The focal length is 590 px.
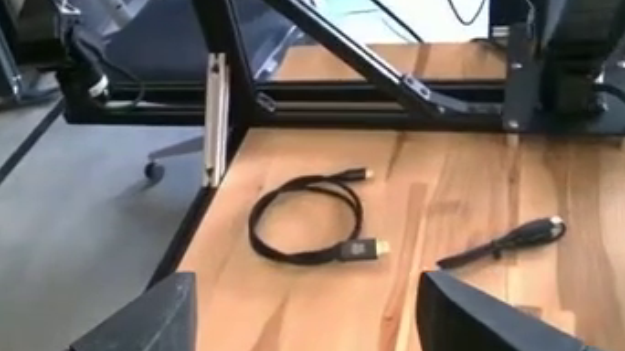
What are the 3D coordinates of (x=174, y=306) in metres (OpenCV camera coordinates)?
(-0.021, 0.019, 0.086)

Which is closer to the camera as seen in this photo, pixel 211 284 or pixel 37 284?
pixel 211 284

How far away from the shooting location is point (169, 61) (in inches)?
60.68

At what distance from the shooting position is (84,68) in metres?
0.784

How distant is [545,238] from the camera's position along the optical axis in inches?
21.22

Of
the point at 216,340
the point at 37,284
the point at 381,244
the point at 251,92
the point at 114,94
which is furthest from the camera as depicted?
the point at 37,284

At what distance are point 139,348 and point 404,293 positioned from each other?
1.551ft

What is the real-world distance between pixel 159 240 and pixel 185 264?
51.18 inches

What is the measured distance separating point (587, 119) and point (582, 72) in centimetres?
5.0

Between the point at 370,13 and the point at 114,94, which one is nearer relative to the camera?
the point at 114,94

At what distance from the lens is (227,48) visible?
2.202ft

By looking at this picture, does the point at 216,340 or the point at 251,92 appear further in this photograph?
the point at 251,92

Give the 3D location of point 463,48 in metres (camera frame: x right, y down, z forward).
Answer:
(0.193, -0.164, 0.792)

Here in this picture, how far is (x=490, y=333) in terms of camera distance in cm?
8.1

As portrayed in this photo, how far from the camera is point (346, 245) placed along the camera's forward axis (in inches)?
21.84

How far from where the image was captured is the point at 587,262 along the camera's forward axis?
20.46 inches

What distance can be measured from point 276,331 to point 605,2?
1.317 ft

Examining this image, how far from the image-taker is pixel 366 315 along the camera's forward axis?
1.687ft

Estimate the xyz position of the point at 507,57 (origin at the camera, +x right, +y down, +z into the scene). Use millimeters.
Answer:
(226, -138, 721)

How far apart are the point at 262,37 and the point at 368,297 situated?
1.160ft

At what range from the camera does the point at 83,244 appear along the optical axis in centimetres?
189.2

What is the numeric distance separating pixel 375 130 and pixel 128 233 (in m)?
1.395

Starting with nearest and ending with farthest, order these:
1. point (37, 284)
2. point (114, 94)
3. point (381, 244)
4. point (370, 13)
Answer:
1. point (381, 244)
2. point (114, 94)
3. point (370, 13)
4. point (37, 284)
